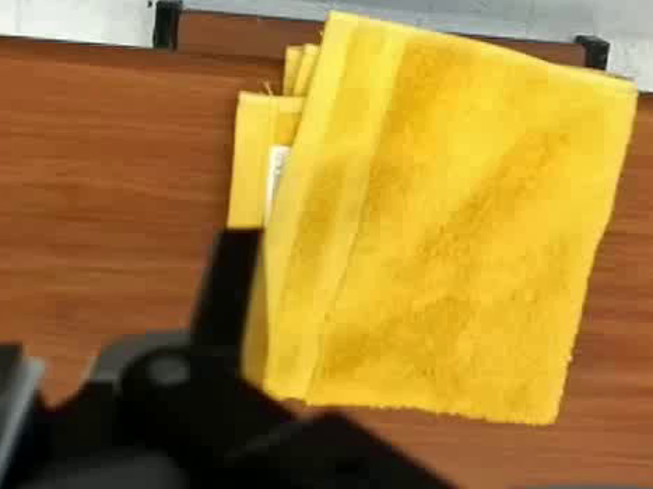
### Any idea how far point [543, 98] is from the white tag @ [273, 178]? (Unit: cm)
12.5 cm.

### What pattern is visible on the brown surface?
A streaked wood-grain pattern.

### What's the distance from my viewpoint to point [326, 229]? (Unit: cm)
45.8 cm.

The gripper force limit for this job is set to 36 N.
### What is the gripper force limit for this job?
36 N.

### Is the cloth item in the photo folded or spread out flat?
The cloth item is folded.

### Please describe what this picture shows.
The picture shows a folded yellow towel on a brown wood-grain surface, with a dark gripper in the lower left.

